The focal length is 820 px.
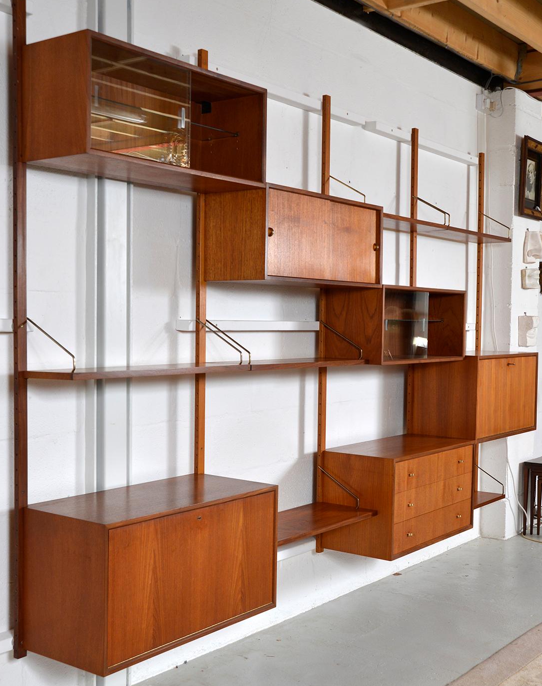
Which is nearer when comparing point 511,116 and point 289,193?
point 289,193

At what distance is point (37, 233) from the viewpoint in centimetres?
293

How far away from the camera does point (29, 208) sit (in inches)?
114

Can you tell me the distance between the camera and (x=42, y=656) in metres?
2.97

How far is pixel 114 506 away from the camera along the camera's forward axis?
9.46ft

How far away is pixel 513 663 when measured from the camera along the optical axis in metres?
3.62

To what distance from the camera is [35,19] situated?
2864mm

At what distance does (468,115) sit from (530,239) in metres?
1.02

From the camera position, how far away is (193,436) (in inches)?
142

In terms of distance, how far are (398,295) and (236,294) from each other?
1.04 metres

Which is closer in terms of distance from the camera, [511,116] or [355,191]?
[355,191]

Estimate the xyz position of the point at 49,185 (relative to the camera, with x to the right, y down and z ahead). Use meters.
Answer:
(-0.80, -0.57, 2.96)

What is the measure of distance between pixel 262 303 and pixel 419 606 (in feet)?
6.08

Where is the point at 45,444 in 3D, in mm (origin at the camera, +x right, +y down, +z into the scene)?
(-821, 368, 2979)

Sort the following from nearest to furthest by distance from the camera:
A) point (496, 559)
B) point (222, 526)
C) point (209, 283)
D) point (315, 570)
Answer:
point (222, 526)
point (209, 283)
point (315, 570)
point (496, 559)

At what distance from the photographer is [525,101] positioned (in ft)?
19.4

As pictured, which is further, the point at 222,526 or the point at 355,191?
the point at 355,191

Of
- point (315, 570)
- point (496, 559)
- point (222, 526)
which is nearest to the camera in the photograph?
point (222, 526)

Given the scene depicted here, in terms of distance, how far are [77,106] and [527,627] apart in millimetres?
3216

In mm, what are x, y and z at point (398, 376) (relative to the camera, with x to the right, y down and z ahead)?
(789, 206, 5057)

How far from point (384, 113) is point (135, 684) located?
3.32 meters

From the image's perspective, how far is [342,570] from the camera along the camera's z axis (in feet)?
14.9

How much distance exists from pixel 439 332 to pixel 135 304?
231 cm
